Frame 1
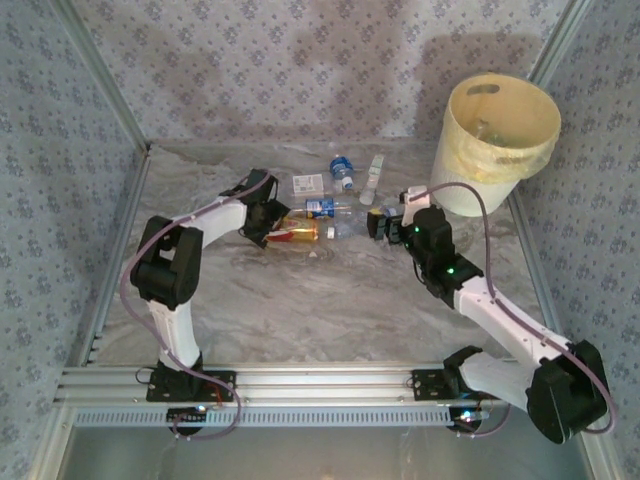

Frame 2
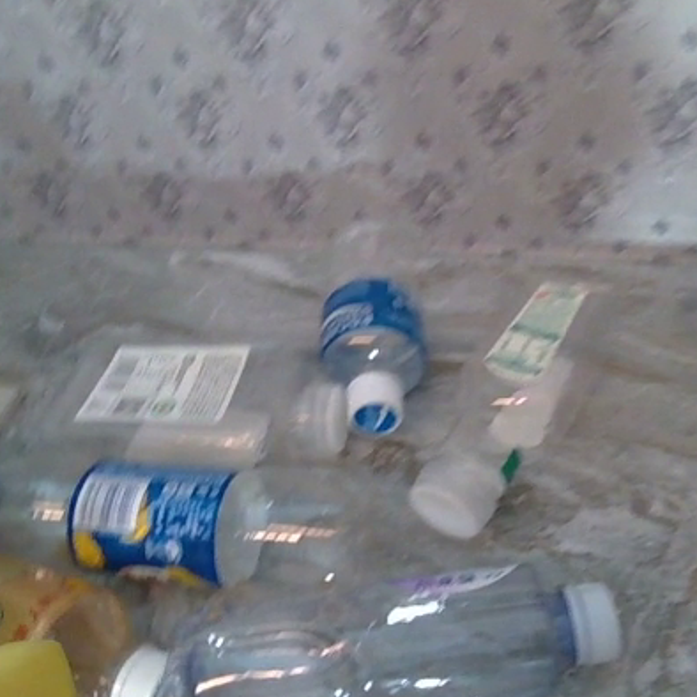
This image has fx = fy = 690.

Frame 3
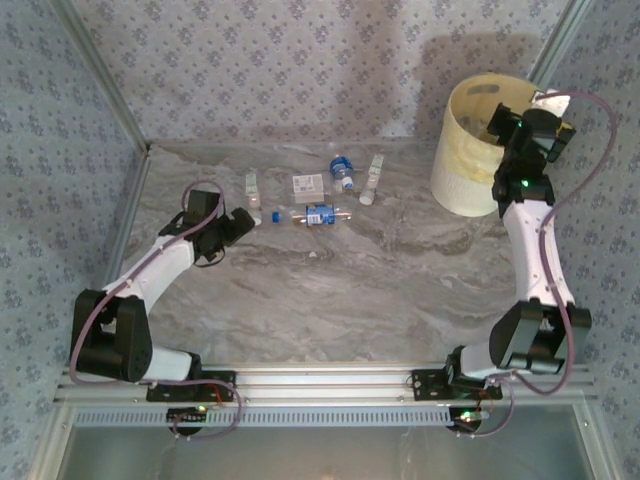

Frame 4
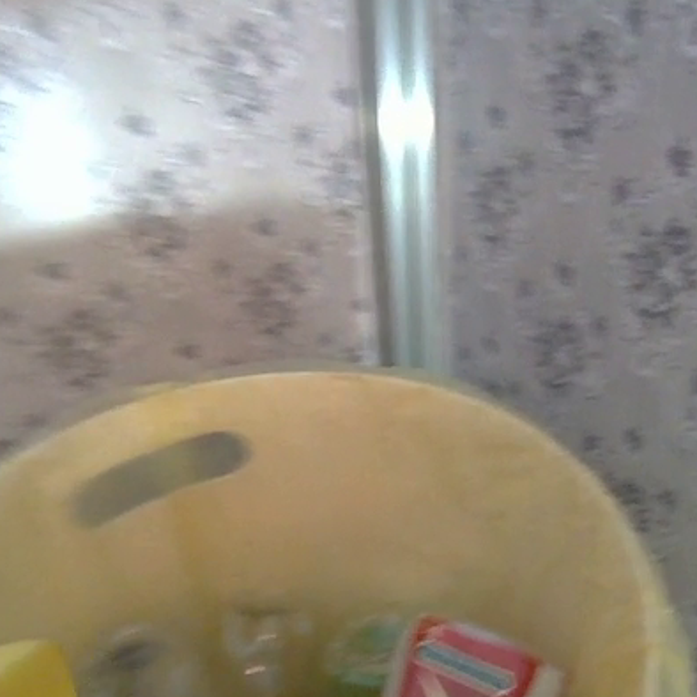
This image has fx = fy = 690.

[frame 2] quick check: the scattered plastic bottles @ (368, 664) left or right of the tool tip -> Left.
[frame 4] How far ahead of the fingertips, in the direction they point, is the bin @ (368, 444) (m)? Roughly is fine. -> 0.24 meters.
